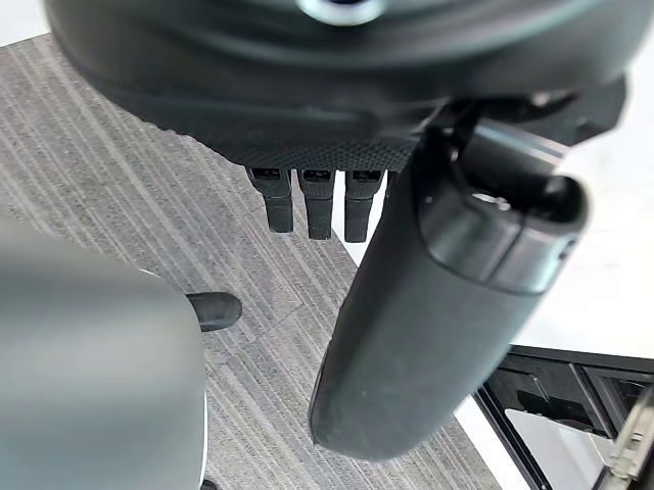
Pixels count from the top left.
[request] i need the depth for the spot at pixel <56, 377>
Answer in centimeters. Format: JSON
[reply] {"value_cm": 9.8}
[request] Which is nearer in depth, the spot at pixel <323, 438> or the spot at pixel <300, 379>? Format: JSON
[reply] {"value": "spot at pixel <323, 438>"}
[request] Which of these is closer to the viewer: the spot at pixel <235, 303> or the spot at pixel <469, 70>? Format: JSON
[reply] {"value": "spot at pixel <469, 70>"}
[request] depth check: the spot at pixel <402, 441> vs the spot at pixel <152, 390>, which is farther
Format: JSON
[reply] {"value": "spot at pixel <152, 390>"}
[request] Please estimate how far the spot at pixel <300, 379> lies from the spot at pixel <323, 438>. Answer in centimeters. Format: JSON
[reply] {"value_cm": 57.6}
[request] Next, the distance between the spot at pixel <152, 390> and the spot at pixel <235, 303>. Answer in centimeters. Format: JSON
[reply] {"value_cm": 46.9}
